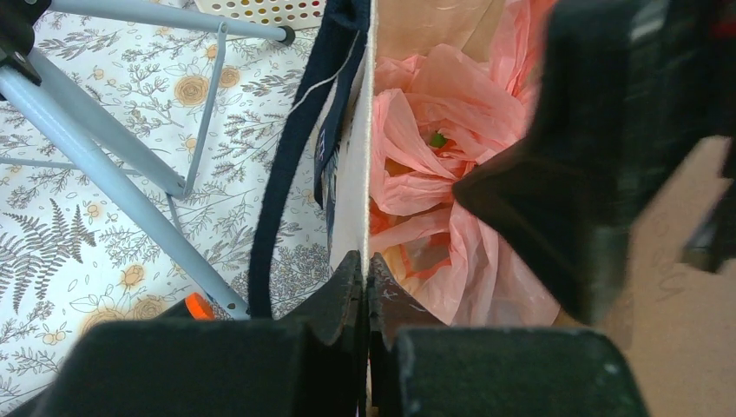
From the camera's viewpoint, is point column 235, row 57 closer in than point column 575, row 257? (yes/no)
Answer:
No.
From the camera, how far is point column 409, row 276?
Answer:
0.25 metres.
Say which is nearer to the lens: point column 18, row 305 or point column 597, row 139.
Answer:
Point column 597, row 139.
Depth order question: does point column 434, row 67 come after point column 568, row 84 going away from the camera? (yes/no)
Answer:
Yes.
